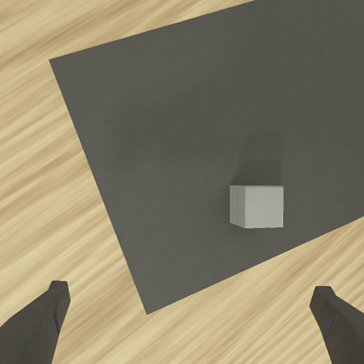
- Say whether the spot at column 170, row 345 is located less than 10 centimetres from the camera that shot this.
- no
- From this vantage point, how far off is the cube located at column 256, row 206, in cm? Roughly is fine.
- 23 centimetres
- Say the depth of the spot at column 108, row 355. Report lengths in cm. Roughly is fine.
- 23 centimetres
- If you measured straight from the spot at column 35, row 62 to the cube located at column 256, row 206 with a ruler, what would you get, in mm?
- 189 millimetres
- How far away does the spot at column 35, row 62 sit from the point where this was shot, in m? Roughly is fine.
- 0.22 metres
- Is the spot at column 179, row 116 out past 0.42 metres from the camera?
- no
